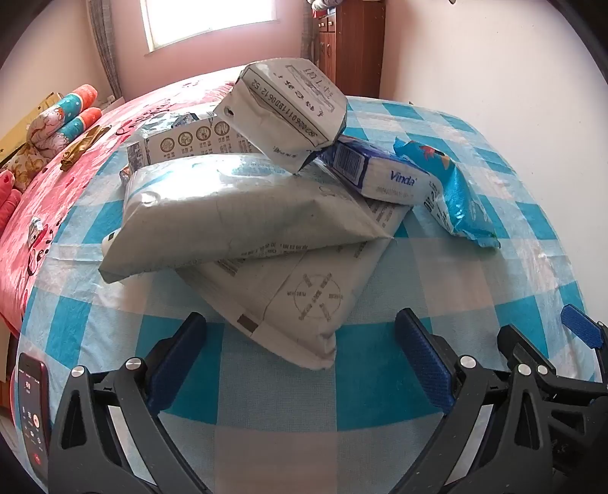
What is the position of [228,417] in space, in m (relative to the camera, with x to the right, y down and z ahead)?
(-0.034, 0.081, 0.086)

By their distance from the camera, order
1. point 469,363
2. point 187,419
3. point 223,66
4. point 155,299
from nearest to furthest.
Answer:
point 469,363 → point 187,419 → point 155,299 → point 223,66

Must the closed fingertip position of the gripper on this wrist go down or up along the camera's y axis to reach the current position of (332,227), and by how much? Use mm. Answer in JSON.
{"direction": "up", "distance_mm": 44}

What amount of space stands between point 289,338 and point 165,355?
0.172ft

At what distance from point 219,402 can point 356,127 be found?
287mm

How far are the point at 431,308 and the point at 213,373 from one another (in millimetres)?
124

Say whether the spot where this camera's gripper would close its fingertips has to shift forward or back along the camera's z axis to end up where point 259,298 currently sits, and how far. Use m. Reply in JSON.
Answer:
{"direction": "back", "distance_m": 0.029}

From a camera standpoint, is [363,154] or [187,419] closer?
[187,419]

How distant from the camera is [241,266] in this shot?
109 millimetres

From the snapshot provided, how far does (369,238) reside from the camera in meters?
0.11

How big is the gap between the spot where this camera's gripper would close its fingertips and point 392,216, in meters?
0.08

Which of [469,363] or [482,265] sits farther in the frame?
[482,265]

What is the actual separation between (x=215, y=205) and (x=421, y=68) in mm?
1136

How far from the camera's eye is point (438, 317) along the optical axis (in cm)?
11.3

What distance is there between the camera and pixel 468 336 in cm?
10.4

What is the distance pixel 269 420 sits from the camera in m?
0.09

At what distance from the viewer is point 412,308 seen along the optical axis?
0.12 m

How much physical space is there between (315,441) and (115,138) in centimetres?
101.9

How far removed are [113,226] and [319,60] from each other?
2.29 m

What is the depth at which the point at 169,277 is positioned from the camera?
13.1 centimetres

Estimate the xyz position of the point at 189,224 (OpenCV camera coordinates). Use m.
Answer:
(-0.042, -0.009, 0.081)

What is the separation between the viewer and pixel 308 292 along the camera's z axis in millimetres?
101

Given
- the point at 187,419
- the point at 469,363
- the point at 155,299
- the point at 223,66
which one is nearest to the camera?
the point at 469,363

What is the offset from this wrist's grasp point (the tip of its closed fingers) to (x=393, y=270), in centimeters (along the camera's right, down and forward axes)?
(5.7, -2.1, 0.2)

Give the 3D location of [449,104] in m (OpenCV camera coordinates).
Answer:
(0.548, -0.527, 0.601)

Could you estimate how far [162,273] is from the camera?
0.13 meters

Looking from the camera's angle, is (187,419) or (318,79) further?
(318,79)
